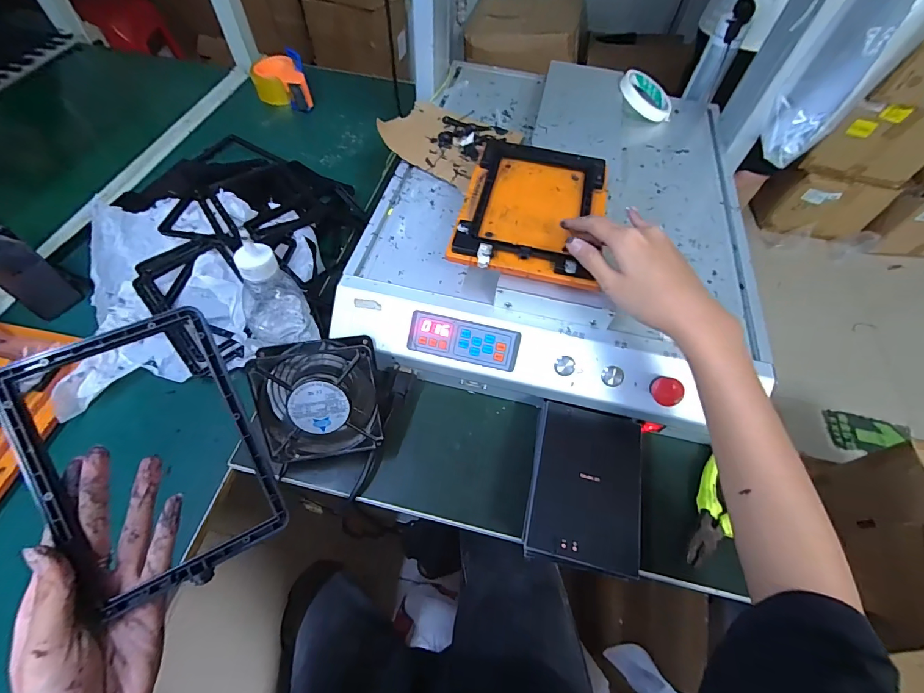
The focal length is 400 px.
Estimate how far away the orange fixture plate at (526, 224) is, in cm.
43.3
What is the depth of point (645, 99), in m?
0.62
